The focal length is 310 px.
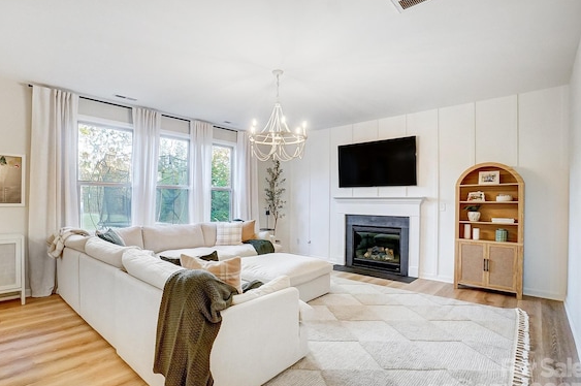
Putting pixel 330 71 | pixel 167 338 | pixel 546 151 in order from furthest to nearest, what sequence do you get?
pixel 546 151 → pixel 330 71 → pixel 167 338

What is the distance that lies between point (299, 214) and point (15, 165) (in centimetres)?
478

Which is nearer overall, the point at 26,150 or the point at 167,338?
the point at 167,338

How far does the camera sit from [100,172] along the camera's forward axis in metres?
4.46

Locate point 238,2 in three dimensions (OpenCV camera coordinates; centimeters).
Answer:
(-37, -136, 223)

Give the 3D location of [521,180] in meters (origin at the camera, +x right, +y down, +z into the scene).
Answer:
(2.94, -0.16, 4.07)

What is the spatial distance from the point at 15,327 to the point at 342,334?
3129 mm

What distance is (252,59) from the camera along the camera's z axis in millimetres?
3105

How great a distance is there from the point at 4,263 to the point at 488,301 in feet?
18.8

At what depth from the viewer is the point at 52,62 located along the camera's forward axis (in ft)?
10.4

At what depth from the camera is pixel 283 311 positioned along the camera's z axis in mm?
2120

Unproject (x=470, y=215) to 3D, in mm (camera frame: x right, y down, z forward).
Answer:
(2534, 319, 4480)

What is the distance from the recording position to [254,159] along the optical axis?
21.1ft

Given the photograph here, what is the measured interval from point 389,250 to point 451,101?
8.40 ft

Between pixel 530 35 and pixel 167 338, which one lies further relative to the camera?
pixel 530 35

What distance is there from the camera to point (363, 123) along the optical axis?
5.77m

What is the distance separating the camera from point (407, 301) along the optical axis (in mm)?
3786

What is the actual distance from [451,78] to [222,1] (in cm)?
279

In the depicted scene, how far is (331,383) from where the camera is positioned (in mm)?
2081

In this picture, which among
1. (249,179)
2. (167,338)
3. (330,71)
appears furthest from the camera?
(249,179)

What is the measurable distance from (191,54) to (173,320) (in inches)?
97.3

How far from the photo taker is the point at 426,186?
5076mm

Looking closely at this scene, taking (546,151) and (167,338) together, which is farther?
(546,151)
